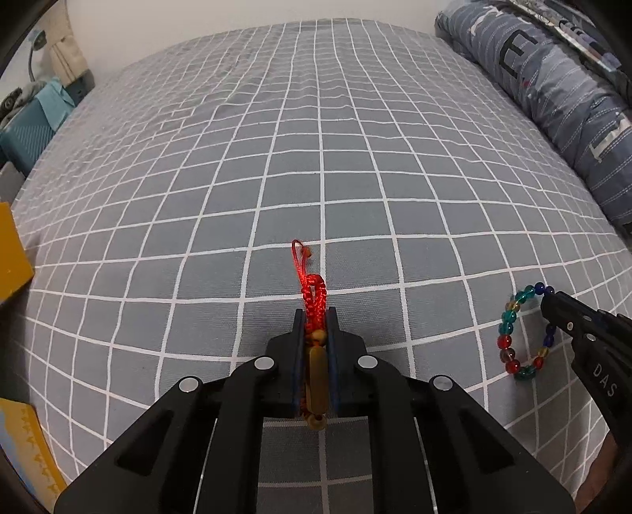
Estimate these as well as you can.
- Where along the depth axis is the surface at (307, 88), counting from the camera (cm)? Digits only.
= 31.6
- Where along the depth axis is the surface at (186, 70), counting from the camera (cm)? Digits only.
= 42.2
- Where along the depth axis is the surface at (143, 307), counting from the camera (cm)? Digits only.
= 13.9
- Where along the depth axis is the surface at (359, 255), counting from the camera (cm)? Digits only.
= 15.7
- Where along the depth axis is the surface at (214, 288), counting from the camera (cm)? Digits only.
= 14.8
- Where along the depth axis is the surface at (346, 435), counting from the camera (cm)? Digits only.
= 10.0
